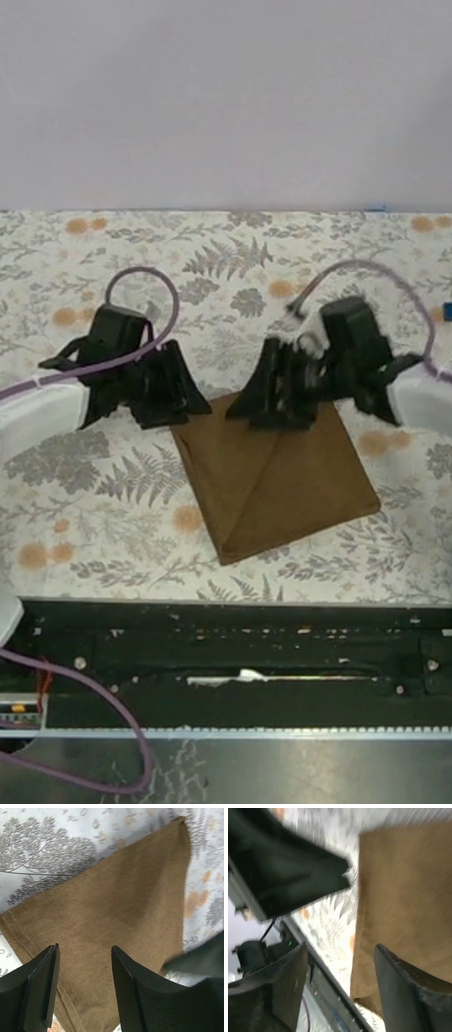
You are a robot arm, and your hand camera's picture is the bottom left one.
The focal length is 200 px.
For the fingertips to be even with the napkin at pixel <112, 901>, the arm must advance 7.2 cm.
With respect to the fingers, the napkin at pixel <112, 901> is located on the right.
